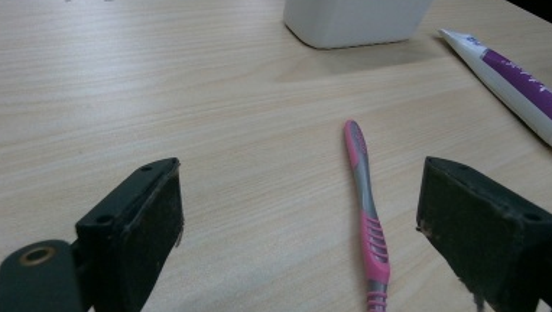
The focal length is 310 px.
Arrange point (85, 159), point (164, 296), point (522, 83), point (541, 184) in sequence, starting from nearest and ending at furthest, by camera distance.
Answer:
point (164, 296)
point (85, 159)
point (541, 184)
point (522, 83)

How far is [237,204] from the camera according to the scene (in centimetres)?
16.5

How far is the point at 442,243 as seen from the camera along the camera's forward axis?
3.47 inches

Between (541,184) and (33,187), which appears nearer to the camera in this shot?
(33,187)

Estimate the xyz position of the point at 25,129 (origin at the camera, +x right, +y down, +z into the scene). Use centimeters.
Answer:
(-13.6, -1.5, 16.9)

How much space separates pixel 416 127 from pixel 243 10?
0.672 feet

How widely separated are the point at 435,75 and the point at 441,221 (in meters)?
0.26

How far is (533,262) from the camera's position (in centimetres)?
6.4

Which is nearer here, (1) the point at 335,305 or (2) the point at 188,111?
(1) the point at 335,305

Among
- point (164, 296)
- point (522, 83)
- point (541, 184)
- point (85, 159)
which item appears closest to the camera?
point (164, 296)

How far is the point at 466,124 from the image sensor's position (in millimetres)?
256

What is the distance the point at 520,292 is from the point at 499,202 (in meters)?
0.02

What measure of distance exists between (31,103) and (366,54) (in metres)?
0.27

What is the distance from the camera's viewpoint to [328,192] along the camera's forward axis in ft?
0.60

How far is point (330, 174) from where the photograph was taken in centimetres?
19.1

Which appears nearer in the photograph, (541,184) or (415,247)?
(415,247)

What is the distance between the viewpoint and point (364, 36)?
30.2cm

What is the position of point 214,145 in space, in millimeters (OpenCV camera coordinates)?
(-37, -7, 189)

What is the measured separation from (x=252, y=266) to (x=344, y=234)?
5.2 cm

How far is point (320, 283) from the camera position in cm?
14.5

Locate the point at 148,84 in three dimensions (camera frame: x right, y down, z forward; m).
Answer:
(-0.088, -0.049, 0.213)

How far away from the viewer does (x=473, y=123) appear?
0.856ft
